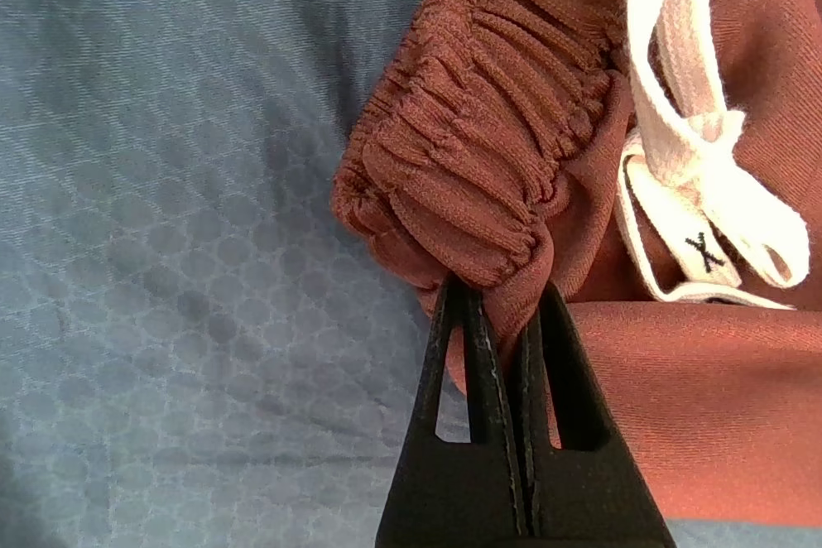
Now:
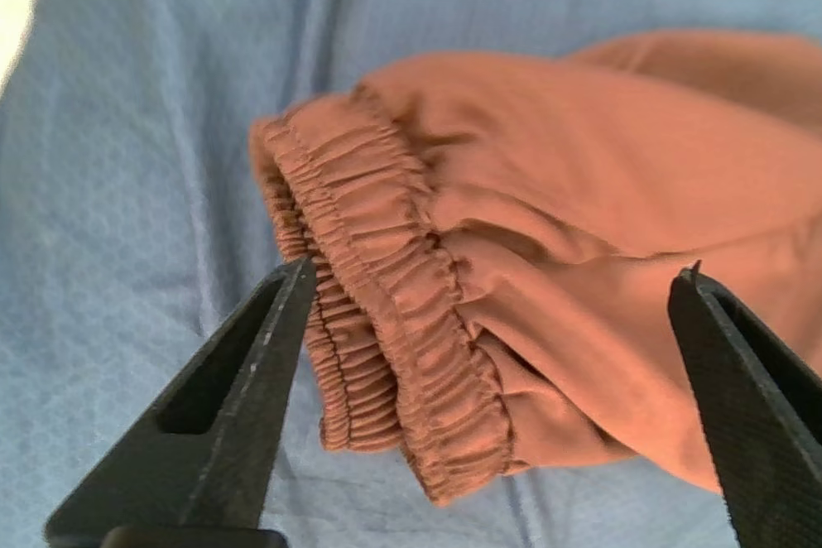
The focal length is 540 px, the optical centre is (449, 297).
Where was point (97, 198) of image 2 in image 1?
out of view
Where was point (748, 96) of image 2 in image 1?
out of view
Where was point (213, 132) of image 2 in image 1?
out of view
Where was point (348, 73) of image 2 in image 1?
out of view
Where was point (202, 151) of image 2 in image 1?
out of view
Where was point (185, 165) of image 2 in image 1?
out of view
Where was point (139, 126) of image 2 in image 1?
out of view
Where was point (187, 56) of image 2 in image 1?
out of view
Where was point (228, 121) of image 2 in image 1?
out of view
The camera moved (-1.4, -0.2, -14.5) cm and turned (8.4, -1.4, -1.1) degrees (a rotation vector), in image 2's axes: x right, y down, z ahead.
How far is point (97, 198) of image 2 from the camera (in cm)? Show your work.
Match in image 1: out of view, so can't triangulate
Estimated depth ≈ 21.4 cm
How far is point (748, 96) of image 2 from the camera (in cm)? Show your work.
Match in image 1: out of view, so can't triangulate
Estimated depth ≈ 30.1 cm
